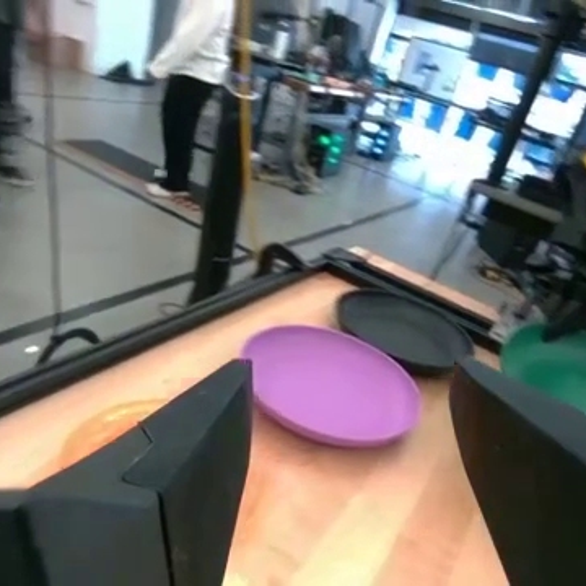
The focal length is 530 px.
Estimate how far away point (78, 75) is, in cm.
580.9
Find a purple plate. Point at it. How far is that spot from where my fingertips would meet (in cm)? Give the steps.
Where the fingertips would meet: pixel (351, 390), depth ≈ 11.0 cm
Purple plate: pixel (336, 389), depth ≈ 56.3 cm
Ahead = object depth - fingertip depth = 56.3 - 11.0 = 45.3 cm
Right of the fingertips ≈ 2.6 cm
Down from the fingertips ≈ 7.9 cm
Distance = √(ahead² + right² + down²) = √(45.3² + 2.6² + 7.9²) = 46.1 cm
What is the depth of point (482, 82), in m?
4.696
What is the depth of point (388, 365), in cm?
60.2
